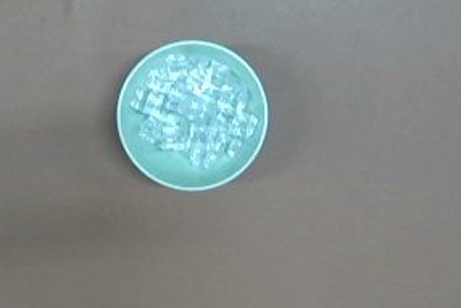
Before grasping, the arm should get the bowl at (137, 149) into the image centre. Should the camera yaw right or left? Left.
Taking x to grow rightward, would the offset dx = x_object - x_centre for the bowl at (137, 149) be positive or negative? Negative.
